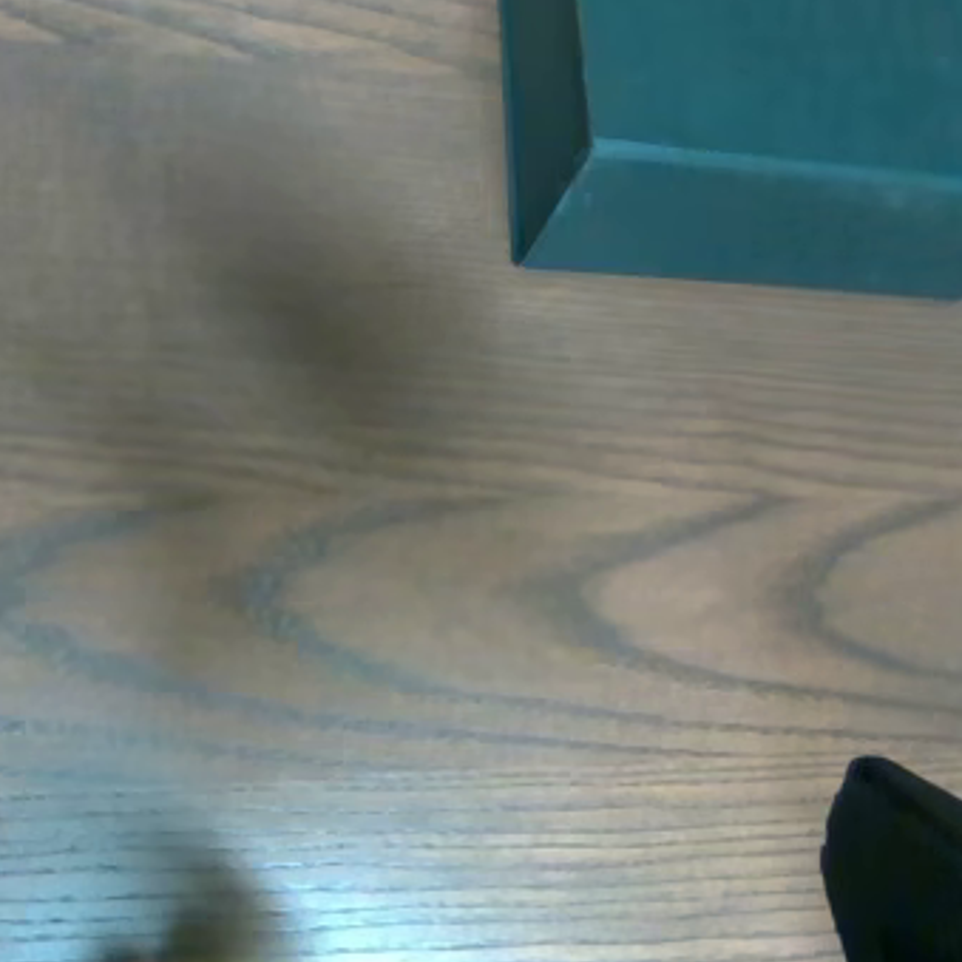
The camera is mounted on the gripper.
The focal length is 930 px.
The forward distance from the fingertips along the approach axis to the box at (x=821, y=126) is 25.3cm.
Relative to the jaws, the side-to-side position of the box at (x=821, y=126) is 14.1cm to the right.
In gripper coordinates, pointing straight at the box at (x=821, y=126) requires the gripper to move up.
